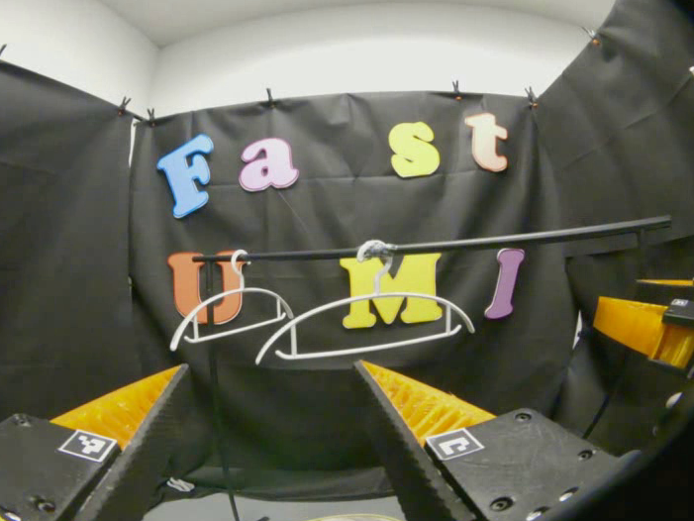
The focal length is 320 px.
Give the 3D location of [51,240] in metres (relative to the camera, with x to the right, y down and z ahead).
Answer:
(-0.885, -0.044, 0.651)

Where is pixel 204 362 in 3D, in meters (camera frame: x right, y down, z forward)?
(-0.482, 0.425, 0.991)

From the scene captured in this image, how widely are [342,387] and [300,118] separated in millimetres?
1127

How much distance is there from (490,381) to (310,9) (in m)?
2.855

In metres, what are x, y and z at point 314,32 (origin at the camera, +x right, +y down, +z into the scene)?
(-0.120, -1.810, 1.683)

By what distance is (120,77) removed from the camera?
4.501 feet

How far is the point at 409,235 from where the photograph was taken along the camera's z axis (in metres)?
1.032

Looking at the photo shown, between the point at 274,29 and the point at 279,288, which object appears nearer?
the point at 279,288

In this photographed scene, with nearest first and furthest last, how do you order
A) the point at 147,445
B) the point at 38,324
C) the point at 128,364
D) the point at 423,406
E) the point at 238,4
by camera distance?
the point at 147,445 → the point at 423,406 → the point at 38,324 → the point at 128,364 → the point at 238,4

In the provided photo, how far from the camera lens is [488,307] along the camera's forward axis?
40.05 inches

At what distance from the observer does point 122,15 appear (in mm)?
1212

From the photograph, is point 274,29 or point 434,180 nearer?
point 434,180

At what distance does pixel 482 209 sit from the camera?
104.2 centimetres

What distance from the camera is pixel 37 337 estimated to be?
0.556 m

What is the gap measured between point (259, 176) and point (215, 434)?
3.819 feet

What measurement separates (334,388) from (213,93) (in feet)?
6.633

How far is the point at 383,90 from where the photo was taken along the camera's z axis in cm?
112.8

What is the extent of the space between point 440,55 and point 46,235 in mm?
2369

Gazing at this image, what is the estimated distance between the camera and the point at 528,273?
100.3 centimetres

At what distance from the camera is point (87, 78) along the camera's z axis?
110.7cm

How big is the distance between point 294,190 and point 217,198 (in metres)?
0.287

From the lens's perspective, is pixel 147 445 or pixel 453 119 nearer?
pixel 147 445

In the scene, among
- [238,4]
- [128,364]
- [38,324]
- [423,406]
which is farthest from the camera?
[238,4]
